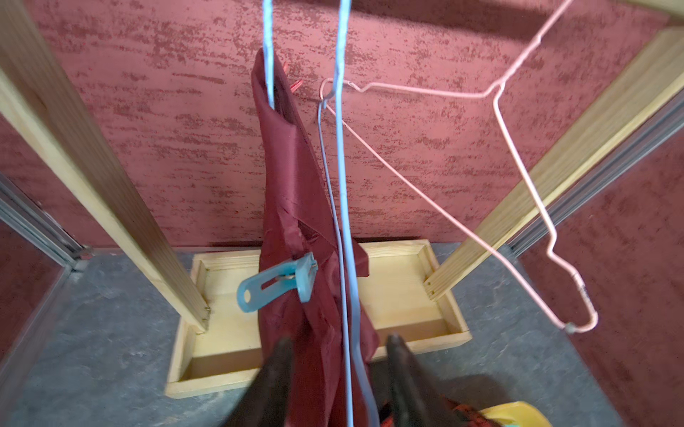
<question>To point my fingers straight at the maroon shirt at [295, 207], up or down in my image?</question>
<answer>Should be up.</answer>
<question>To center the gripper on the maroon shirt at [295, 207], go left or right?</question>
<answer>Looks like left.</answer>
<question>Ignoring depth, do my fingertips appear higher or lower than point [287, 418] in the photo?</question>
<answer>The fingertips are higher in the photo.</answer>
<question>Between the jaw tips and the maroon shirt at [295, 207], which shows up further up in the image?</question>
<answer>In the image, the maroon shirt at [295, 207] appears further up.</answer>
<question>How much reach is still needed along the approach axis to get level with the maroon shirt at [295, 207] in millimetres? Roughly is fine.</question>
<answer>Estimated 54 millimetres.</answer>
